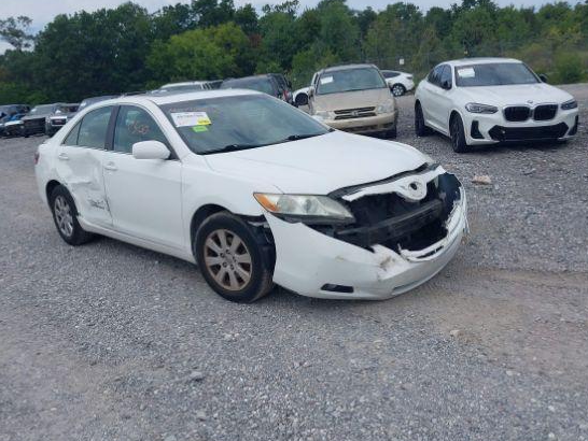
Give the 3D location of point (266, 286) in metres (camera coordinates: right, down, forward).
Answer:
(-0.21, 0.50, 4.76)

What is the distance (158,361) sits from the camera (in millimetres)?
4132

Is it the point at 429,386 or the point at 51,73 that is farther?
the point at 51,73

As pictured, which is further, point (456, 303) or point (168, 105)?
point (168, 105)

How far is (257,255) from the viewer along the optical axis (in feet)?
15.1

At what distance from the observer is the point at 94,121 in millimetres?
6488

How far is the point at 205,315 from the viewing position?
4805mm

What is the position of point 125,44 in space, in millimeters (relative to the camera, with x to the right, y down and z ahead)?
(-15754, -16452, 59152)

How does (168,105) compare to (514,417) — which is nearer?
(514,417)

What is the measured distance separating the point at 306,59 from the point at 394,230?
53.6 m

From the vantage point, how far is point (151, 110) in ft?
18.7

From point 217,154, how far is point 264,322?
1.48 metres

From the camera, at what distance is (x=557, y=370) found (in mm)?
3669

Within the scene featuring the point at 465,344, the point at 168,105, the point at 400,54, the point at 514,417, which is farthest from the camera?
the point at 400,54

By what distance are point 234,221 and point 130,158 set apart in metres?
1.60

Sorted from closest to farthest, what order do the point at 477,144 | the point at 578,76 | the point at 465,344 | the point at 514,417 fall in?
the point at 514,417 → the point at 465,344 → the point at 477,144 → the point at 578,76

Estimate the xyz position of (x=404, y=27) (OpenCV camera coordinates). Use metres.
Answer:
(8.85, -15.52, 51.55)

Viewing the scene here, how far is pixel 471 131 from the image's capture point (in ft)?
33.2

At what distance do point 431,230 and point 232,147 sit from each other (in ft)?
5.81

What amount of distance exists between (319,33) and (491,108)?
61822 millimetres

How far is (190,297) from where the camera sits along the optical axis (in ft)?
17.1

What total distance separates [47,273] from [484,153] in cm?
713

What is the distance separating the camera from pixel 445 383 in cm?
361
